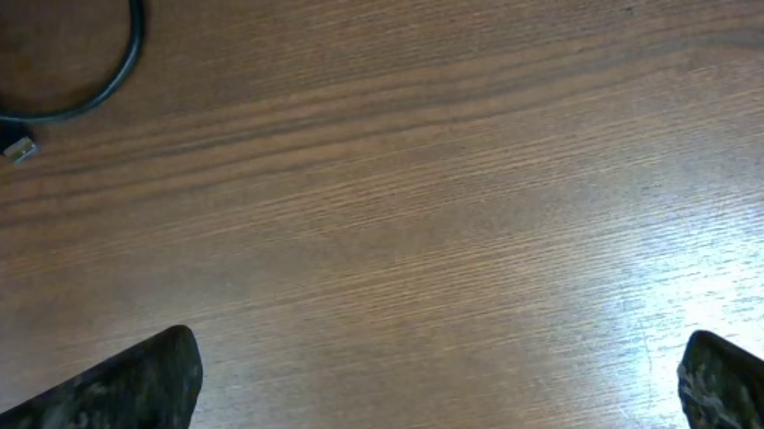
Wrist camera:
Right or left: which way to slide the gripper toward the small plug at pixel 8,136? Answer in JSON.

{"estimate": "left"}

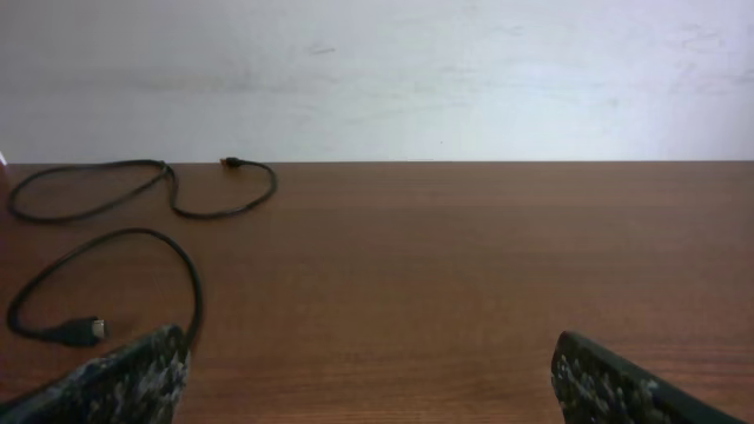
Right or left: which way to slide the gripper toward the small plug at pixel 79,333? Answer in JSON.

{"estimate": "left"}

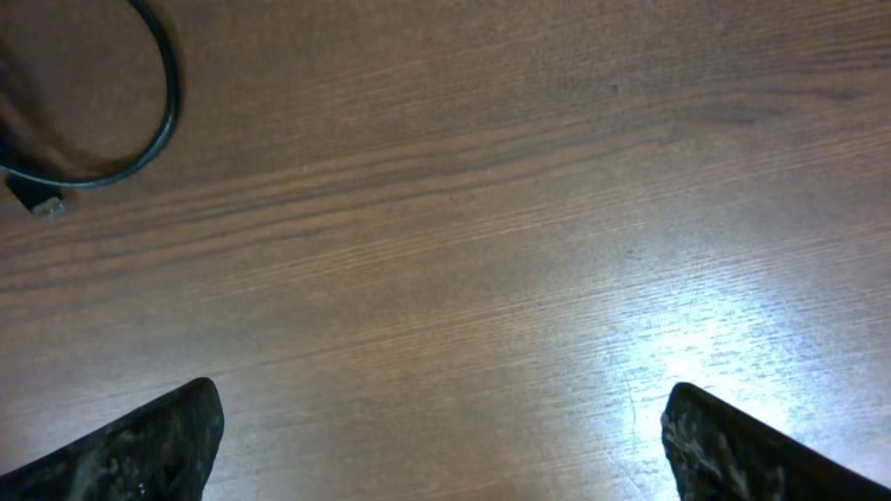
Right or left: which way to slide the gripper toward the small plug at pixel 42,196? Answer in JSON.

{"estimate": "left"}

